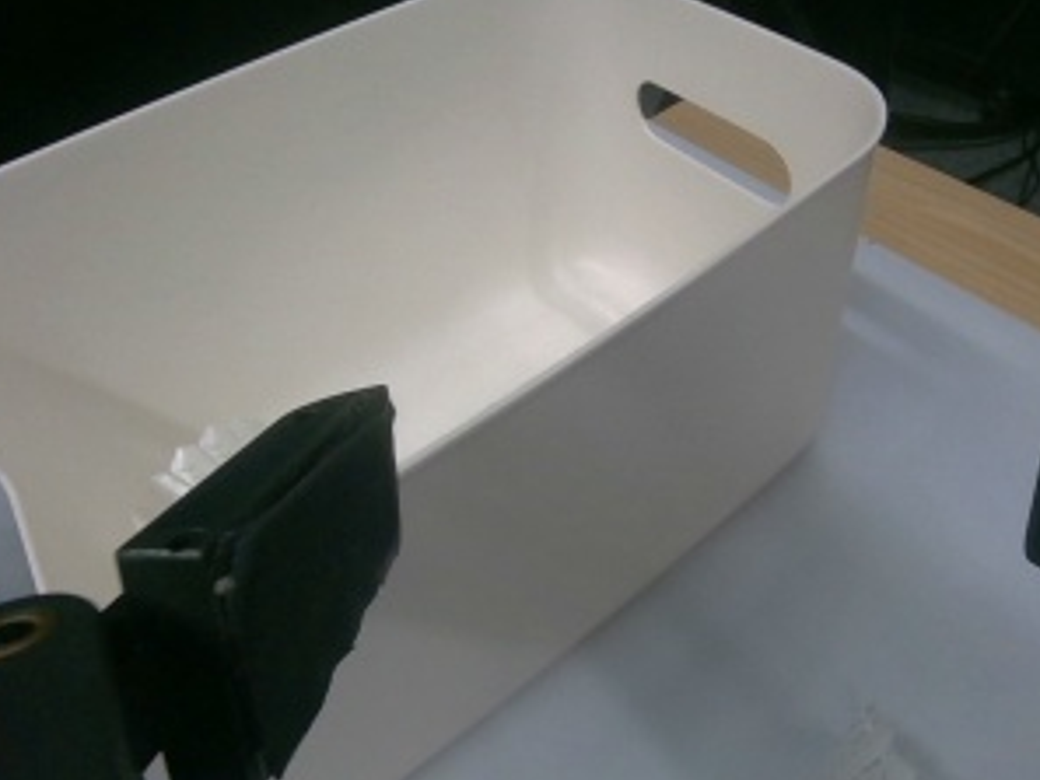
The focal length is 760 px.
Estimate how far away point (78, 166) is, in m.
0.237
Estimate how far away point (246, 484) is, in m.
0.069
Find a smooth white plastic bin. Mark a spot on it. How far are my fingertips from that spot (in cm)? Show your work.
Where the fingertips would meet: pixel (696, 431), depth ≈ 11.2 cm
Smooth white plastic bin: pixel (407, 215), depth ≈ 32.3 cm
Forward = object depth − fingertip depth = 32.3 − 11.2 = 21.1 cm
Right of the fingertips ≈ -10.6 cm
Down from the fingertips ≈ -8.0 cm
Distance = √(forward² + right² + down²) = √(21.1² + (-10.6)² + (-8.0)²) = 24.9 cm
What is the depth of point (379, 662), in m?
0.183
